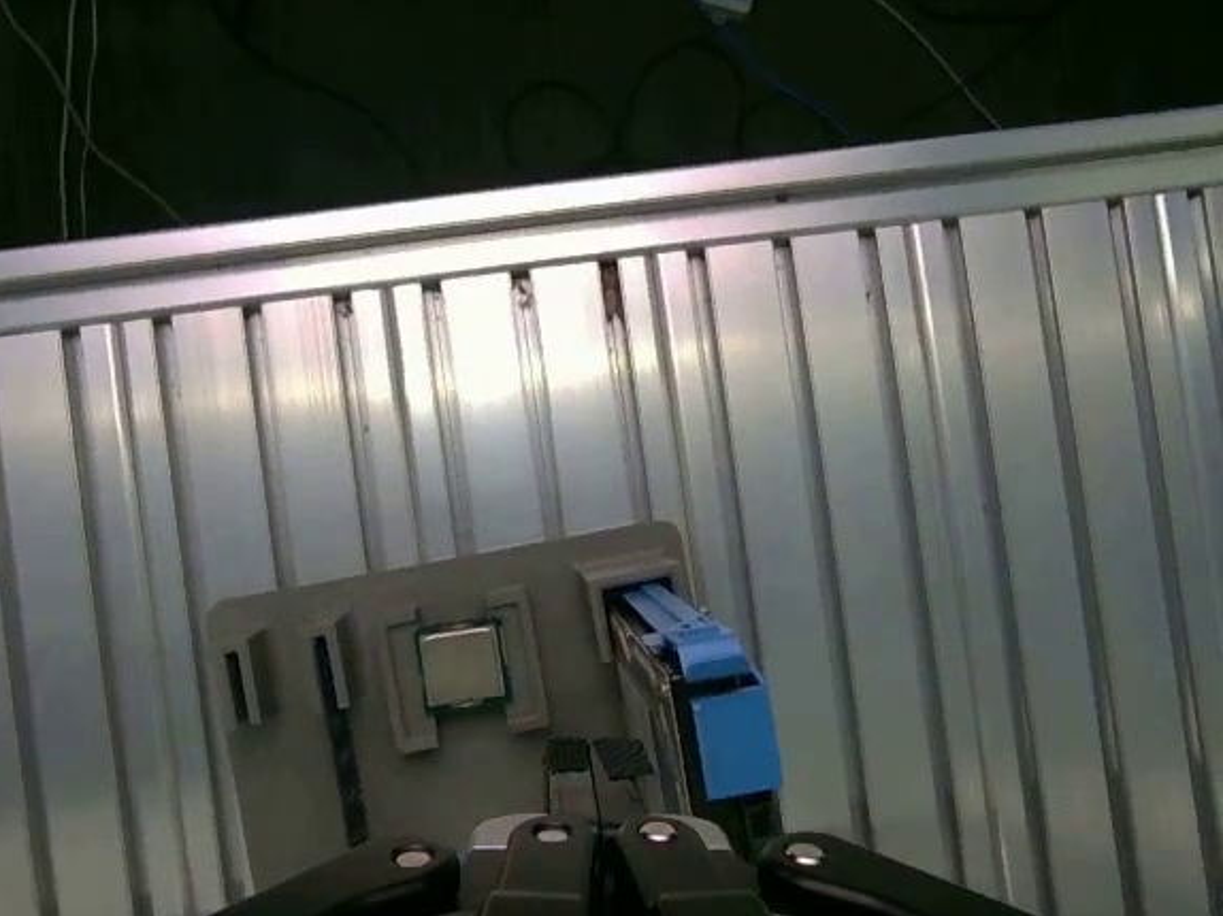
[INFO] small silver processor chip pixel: (461, 665)
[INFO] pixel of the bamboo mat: No bamboo mat in view.
